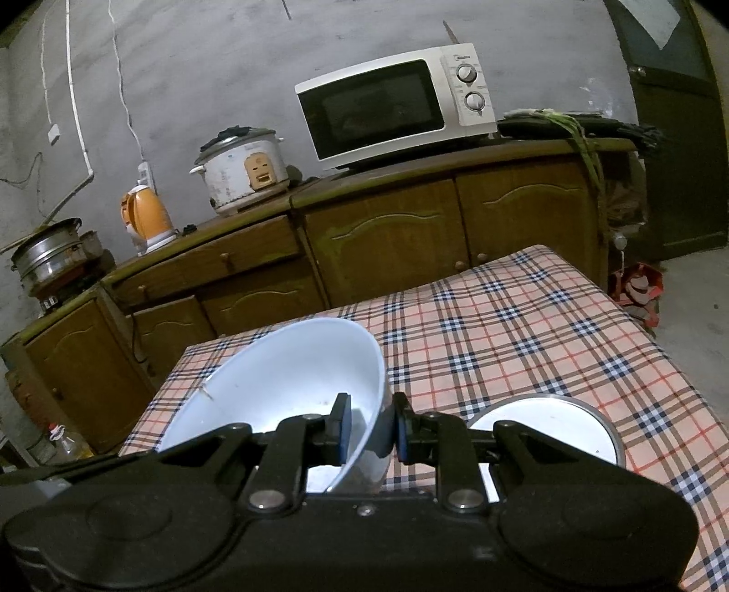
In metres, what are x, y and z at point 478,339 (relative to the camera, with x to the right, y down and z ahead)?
(0.175, 0.032, 0.512)

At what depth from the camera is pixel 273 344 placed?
0.18m

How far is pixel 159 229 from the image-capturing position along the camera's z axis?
38.38 inches

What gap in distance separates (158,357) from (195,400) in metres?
1.11

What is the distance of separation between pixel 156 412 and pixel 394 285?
2.036 ft

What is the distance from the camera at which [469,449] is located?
2.89 inches

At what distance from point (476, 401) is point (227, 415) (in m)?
0.32

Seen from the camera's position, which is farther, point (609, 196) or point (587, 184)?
point (609, 196)

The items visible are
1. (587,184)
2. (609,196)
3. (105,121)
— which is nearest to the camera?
(587,184)

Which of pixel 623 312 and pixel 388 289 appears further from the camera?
pixel 388 289

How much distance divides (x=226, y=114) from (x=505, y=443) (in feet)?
4.69

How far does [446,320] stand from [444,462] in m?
0.52

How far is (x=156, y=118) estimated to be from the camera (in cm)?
107.7

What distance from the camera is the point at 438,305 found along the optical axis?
62.3 centimetres

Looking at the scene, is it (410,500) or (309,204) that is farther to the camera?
(309,204)

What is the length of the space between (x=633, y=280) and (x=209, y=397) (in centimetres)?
125.4

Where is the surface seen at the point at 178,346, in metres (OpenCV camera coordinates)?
(-0.623, 0.093, 1.008)

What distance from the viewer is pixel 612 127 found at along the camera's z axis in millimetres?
605

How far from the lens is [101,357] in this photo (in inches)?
37.39

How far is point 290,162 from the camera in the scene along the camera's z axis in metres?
1.17

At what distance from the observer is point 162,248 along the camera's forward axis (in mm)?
856

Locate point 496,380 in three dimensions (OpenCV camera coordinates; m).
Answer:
(0.173, 0.083, 0.424)

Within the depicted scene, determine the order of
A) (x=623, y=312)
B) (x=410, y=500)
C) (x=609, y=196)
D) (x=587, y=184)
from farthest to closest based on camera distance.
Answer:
(x=609, y=196) > (x=587, y=184) > (x=623, y=312) > (x=410, y=500)
